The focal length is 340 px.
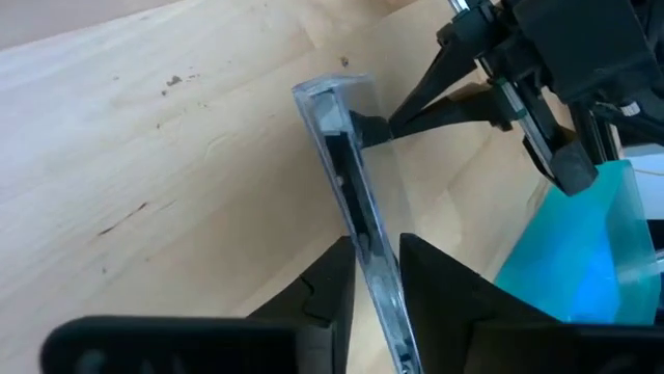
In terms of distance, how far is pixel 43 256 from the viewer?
0.418 feet

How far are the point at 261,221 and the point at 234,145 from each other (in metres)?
0.043

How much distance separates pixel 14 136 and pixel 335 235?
0.515 ft

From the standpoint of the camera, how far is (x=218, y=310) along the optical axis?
16.6 centimetres

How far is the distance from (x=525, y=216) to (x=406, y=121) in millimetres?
228

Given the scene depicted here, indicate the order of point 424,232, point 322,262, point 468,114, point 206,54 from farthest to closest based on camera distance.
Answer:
point 424,232
point 468,114
point 206,54
point 322,262

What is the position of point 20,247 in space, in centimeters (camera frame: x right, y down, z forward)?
(-11.7, 2.1, 12.4)

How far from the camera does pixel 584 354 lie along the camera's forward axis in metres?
0.034

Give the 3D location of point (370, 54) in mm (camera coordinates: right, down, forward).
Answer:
(26, -98, 242)

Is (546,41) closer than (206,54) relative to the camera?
Yes

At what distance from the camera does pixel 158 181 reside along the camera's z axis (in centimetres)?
15.4

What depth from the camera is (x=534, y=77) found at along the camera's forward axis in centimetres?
18.8

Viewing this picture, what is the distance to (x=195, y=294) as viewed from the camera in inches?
6.29

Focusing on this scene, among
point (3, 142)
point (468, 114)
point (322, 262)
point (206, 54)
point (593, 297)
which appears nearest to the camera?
point (322, 262)

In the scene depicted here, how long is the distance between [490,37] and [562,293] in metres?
0.211

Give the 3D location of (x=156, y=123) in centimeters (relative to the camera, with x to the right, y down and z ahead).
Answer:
(-8.3, -3.1, 15.5)

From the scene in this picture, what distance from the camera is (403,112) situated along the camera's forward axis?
22.8 centimetres

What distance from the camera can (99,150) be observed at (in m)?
0.141

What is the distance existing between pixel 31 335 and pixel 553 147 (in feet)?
0.905

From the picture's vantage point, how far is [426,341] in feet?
0.252

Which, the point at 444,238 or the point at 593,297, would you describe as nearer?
the point at 444,238

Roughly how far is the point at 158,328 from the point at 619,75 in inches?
7.47

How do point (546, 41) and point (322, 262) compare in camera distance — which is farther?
point (546, 41)
